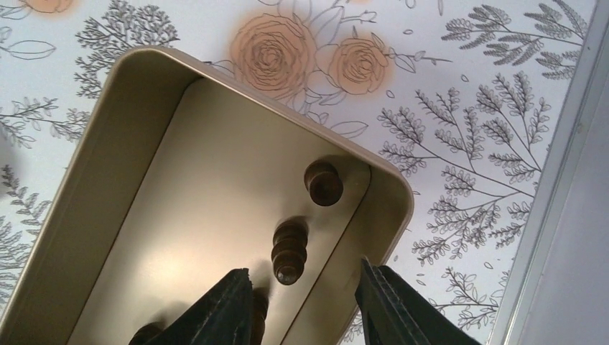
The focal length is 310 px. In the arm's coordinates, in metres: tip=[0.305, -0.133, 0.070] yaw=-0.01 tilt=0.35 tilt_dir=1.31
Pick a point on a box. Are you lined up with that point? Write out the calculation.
Box: pixel (115, 144)
Where the gripper would land: (304, 236)
Gap right in the picture: about -0.067 m
Gap up in the picture: about 0.044 m
Picture right, in the arm's axes = (cos(yaw), sin(yaw)) = (cos(-0.01), sin(-0.01)) = (1.000, -0.010)
Picture up, in the arm's axes = (-sin(yaw), cos(yaw)) = (0.010, 1.000)
Move = gap right * picture right + gap up * picture up = -0.067 * (1.000, -0.010) + 0.044 * (0.010, 1.000) = (-0.067, 0.045) m
Goal = tip + move = (0.305, -0.133) + (-0.067, 0.045) = (0.238, -0.088) m
Distance to move = sqrt((-0.067)^2 + 0.045^2) = 0.081 m
Lined up (within 0.02 m)? 0.081 >= 0.02, so no
